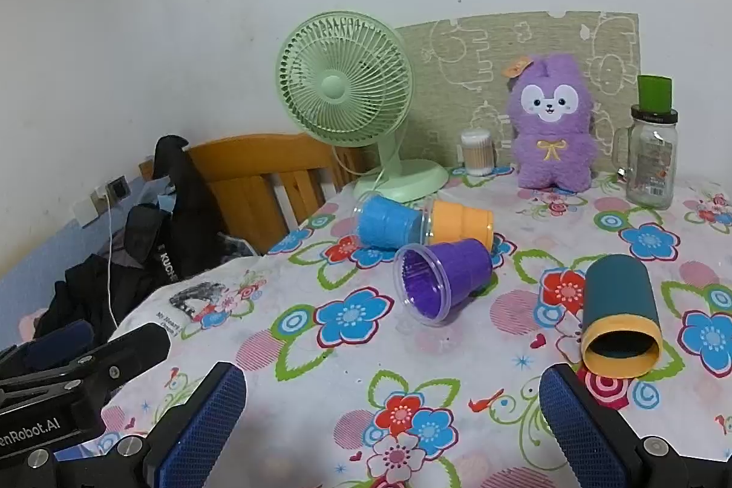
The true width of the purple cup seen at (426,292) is 66 millimetres.
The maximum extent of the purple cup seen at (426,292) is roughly 97 millimetres.
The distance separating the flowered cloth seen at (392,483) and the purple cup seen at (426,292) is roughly 201 millimetres.
